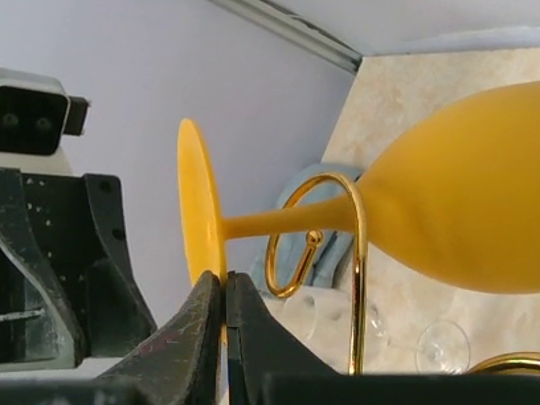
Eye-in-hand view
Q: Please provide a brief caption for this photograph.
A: Gripper at the base of a yellow goblet
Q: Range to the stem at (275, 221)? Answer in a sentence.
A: The depth at the stem at (275, 221) is 16.9 cm.
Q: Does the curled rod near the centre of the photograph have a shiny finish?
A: Yes, it does.
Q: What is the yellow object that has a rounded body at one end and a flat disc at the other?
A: It is a stemmed drinking glass, or goblet.
